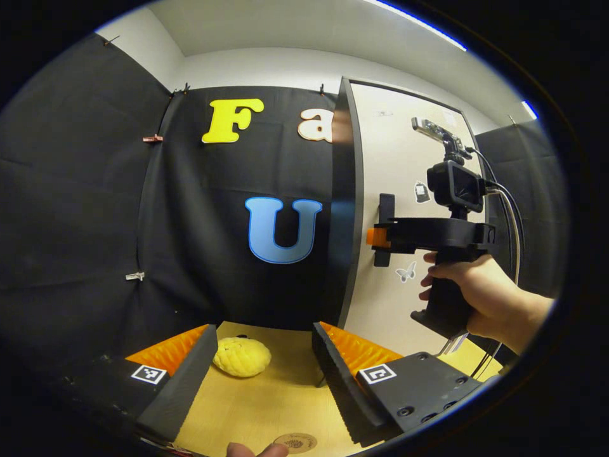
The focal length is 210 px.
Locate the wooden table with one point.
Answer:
(265, 406)

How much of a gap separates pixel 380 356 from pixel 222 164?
979mm

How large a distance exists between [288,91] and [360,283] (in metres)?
1.160

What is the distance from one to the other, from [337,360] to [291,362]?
0.700 m

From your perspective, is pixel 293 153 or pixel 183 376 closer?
pixel 183 376

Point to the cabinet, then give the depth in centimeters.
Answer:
[347,209], 46.4 centimeters

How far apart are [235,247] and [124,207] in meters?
0.546

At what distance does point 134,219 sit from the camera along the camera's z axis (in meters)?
0.654

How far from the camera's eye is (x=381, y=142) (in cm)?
39.1

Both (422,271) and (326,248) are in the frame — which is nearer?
(422,271)

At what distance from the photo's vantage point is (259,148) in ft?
2.924

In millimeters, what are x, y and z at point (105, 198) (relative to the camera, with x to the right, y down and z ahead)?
(-721, -137, 474)

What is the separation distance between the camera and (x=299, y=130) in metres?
0.917

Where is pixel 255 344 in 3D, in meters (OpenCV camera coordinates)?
(-0.142, 0.444, 0.563)

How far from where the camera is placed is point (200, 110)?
2.699 feet

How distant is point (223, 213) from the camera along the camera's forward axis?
866mm

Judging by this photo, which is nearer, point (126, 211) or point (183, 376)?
point (183, 376)

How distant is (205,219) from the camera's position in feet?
2.749

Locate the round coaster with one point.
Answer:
(295, 441)

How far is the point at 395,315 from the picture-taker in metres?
0.397

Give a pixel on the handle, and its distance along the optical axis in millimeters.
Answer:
(387,207), 359 millimeters
